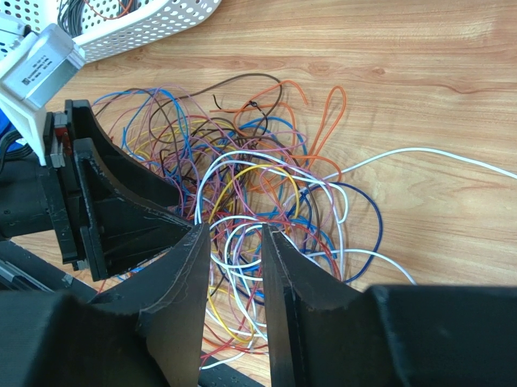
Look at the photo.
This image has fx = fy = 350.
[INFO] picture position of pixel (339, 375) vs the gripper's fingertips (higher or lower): Lower.
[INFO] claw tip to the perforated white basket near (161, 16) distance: 9.7 inches.
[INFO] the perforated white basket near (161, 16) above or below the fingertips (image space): Above.
